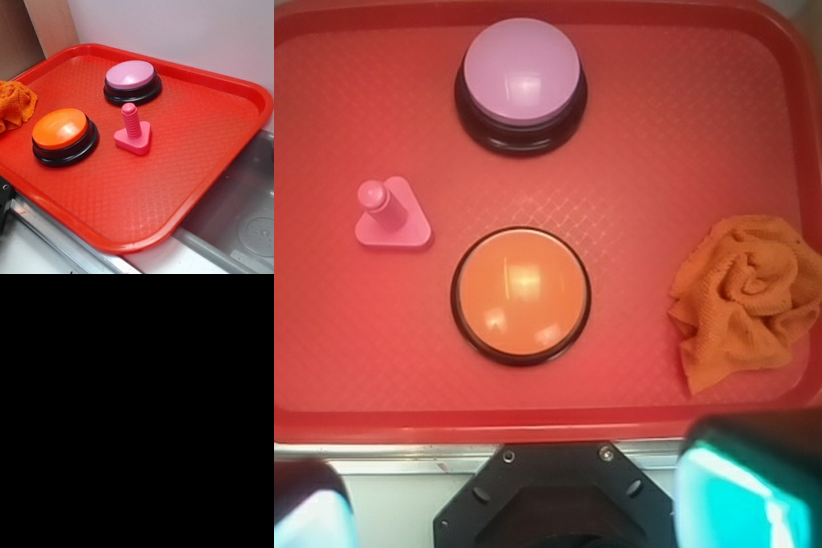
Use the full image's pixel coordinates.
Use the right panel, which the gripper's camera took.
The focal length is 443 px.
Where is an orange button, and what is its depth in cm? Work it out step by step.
Position in the image: (520, 296)
Edge pixels: (521, 228), (521, 364)
Span in the image = 364 - 228 = 136 px
True span ~ 7.7 cm
Depth = focal length * true span / span in the image = 443 * 7.7 / 136 = 25.1 cm
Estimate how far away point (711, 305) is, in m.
0.254
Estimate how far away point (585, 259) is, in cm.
27.8
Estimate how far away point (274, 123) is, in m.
0.280
